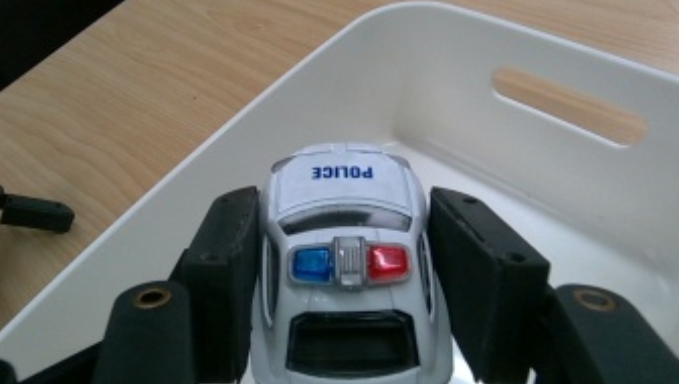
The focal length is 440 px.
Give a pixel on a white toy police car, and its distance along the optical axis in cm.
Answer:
(344, 298), 8.5 cm

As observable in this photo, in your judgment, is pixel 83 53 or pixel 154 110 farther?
pixel 83 53

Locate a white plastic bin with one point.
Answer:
[576,193]

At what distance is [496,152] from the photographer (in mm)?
257

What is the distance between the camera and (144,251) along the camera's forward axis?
0.182 meters

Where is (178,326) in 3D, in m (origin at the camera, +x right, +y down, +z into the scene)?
(-0.023, 0.019, 0.061)

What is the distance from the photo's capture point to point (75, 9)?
3.402 feet

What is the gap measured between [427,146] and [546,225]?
82 mm

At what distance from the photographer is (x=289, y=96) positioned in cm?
20.9

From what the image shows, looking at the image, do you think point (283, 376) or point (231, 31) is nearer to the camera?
point (283, 376)

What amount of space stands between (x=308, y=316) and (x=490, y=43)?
0.182 metres

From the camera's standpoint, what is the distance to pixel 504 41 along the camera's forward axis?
8.34 inches

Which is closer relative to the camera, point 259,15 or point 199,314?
point 199,314

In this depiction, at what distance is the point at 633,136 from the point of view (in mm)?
276

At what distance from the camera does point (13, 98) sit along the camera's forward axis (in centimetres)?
37.0

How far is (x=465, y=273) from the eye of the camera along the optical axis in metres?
0.084

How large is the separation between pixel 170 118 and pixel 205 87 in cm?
3.8

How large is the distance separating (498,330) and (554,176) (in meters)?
0.191

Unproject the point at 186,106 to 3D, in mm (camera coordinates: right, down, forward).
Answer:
(-121, -68, 339)
